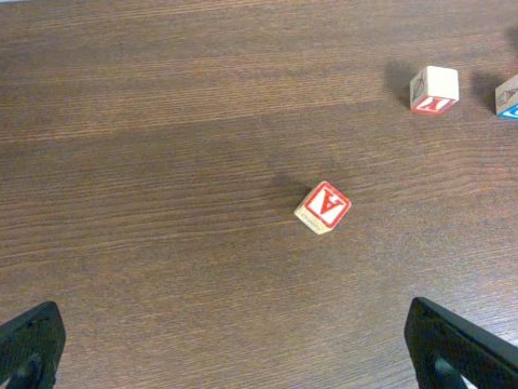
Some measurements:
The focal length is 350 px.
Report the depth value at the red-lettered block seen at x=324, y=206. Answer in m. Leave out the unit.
0.28
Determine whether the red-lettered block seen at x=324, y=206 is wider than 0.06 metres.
no
